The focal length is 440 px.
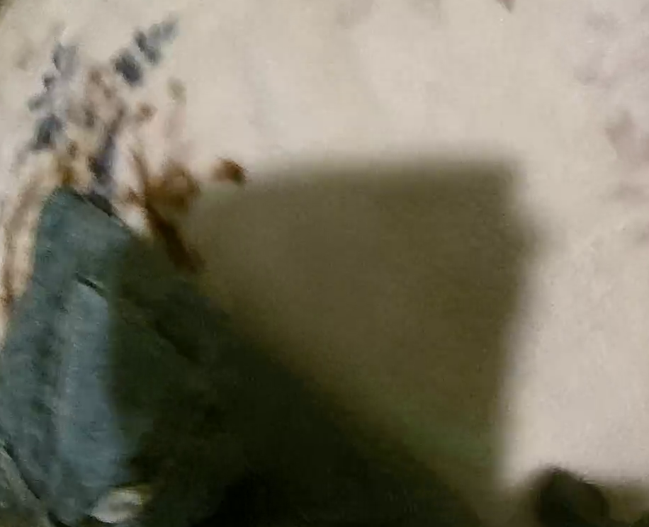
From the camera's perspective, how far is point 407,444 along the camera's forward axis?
0.342 feet

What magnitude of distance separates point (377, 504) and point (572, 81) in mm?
134

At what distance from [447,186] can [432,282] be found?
2.7cm

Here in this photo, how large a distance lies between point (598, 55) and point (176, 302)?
0.486 feet

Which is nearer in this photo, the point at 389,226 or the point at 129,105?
the point at 389,226

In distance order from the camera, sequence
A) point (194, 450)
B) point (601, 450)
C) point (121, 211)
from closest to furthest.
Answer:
point (601, 450) → point (194, 450) → point (121, 211)

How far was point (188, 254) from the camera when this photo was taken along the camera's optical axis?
138mm

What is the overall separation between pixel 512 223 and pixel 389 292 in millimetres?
37

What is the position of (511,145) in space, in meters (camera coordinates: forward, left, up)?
(0.111, -0.049, 0.035)

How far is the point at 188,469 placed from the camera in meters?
0.109

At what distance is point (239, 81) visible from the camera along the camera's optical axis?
0.486 feet

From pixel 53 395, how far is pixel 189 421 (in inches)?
2.30

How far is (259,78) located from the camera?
145 millimetres

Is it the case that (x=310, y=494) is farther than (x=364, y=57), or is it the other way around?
(x=364, y=57)

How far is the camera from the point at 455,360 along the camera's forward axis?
105 millimetres

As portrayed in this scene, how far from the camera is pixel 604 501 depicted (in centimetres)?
8.5

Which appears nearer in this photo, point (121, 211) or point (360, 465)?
point (360, 465)

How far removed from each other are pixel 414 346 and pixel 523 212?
0.046 meters

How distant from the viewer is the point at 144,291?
129mm

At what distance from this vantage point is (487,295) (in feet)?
0.345

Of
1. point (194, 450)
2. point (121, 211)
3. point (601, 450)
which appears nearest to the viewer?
point (601, 450)

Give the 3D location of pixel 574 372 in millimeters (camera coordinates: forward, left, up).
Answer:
(95, -62, -26)

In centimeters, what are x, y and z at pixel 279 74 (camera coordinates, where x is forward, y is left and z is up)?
(14.2, 1.8, 6.6)
